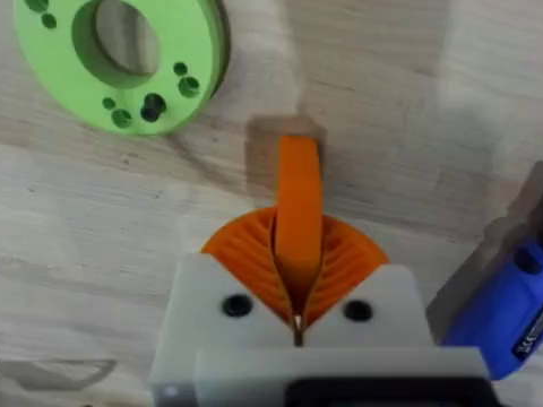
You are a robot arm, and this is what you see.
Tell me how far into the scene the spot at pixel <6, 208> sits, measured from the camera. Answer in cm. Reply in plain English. Its depth is about 26.5 cm.
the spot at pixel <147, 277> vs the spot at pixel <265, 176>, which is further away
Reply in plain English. The spot at pixel <147, 277> is further.
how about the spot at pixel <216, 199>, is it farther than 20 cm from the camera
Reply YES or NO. YES.
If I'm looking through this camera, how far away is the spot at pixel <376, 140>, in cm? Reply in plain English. Approximately 21.7 cm.
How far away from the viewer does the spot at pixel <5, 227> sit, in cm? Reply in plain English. The depth is 27.4 cm.
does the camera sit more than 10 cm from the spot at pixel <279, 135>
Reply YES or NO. YES.
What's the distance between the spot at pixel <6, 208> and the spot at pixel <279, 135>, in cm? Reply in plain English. Somewhere around 18.0 cm.
